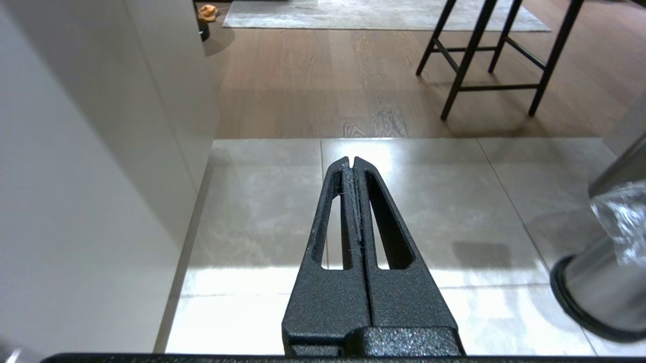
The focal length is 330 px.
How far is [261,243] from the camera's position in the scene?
3.101 feet

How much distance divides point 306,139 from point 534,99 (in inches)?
39.00

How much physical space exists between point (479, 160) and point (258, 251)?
85.4 centimetres

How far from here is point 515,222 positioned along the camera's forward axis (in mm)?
1013

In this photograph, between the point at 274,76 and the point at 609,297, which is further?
the point at 274,76

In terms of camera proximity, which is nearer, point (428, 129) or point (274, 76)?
point (428, 129)

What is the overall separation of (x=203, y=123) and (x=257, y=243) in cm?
38.6

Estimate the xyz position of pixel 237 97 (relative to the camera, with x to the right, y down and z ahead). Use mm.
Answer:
(-382, -404, 1467)

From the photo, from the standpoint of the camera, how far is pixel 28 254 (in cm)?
36.8

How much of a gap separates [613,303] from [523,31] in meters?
1.93

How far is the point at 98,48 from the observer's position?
0.48 m

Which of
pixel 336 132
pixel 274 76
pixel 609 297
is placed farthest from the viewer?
pixel 274 76

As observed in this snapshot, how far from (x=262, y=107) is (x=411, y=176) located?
703 millimetres

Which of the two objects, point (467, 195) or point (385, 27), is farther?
point (385, 27)

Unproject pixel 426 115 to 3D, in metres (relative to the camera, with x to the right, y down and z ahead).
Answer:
(0.439, -0.310, 1.397)

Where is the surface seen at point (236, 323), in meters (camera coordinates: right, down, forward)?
(-0.208, 0.326, 0.790)

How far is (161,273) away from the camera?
686 millimetres

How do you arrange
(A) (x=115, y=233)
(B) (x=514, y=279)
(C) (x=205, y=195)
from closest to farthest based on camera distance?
(A) (x=115, y=233) → (B) (x=514, y=279) → (C) (x=205, y=195)

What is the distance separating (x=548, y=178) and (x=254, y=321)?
1.08m

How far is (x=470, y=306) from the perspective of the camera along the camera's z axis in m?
0.83

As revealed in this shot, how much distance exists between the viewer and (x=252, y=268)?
89.2 centimetres

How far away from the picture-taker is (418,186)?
43.69 inches

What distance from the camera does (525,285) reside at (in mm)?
867
